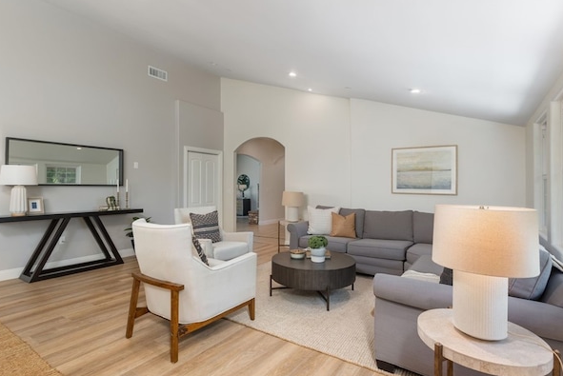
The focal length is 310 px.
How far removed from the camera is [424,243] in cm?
429

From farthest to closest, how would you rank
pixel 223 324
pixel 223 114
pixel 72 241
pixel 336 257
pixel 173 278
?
1. pixel 223 114
2. pixel 72 241
3. pixel 336 257
4. pixel 223 324
5. pixel 173 278

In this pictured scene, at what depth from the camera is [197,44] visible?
4718mm

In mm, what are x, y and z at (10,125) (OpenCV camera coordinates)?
(-3430, -796, 3847)

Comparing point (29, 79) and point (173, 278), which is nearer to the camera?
point (173, 278)

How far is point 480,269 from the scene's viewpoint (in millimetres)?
1245

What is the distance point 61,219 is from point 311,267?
11.4 feet

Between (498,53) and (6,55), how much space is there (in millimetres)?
5275

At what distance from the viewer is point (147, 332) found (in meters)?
2.51

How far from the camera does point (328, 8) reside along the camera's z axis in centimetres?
237

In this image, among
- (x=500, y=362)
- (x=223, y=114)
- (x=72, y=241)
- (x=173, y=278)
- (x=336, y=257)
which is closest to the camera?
(x=500, y=362)

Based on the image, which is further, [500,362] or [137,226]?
[137,226]

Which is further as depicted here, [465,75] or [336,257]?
[336,257]

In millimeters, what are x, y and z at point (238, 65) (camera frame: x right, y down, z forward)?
(-752, -2138, 5381)

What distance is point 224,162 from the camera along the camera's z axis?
7074mm

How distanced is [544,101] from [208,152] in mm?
5492

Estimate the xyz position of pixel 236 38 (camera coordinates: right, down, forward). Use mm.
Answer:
(-579, -1921, 3974)

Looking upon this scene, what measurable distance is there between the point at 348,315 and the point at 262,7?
2966 mm

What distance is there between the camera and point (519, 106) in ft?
11.3

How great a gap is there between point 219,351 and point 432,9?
271 centimetres

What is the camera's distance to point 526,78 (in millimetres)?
2603

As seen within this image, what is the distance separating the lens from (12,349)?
87.0 inches

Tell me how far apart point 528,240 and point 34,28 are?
18.4 feet
